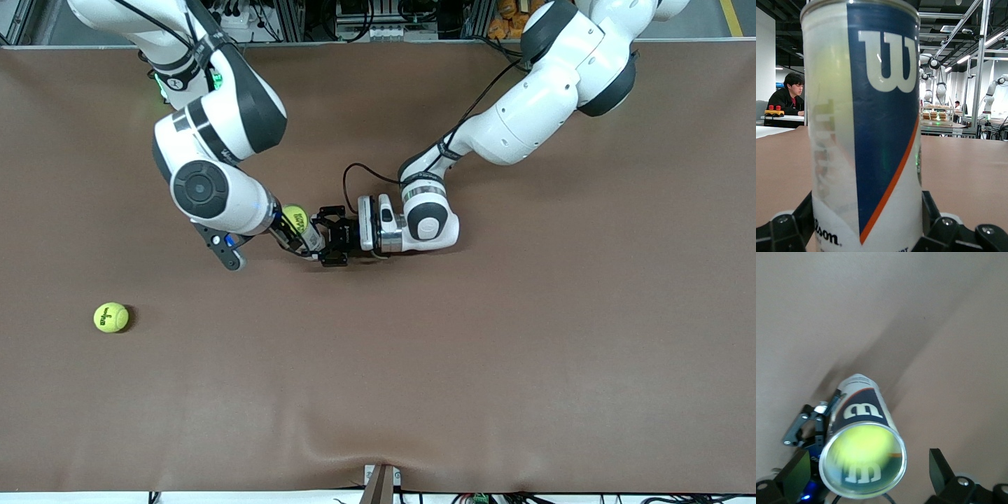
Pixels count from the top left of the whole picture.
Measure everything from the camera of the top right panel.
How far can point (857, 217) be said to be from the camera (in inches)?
4.27

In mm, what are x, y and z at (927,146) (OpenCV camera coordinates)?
(184, 84, 823)

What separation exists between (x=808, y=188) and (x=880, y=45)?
0.34 m

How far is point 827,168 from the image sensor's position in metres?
0.11

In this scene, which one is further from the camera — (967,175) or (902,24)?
(967,175)

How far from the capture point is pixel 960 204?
0.34 metres

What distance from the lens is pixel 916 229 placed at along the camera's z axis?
12.2cm

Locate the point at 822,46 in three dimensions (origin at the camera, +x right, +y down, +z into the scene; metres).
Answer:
(-0.031, -0.041, 0.106)

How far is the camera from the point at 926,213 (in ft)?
0.41

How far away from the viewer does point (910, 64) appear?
0.11 m

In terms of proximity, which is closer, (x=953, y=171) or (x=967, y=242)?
(x=967, y=242)

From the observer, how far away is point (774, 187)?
1.221 ft

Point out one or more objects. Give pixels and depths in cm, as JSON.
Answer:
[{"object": "can", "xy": [863, 132], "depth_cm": 10.5}]

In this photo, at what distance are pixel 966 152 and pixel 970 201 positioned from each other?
435 mm

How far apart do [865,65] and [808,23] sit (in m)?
0.04

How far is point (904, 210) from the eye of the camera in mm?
115

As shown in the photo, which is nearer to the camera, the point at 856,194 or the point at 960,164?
the point at 856,194

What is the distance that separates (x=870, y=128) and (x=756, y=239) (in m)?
0.08
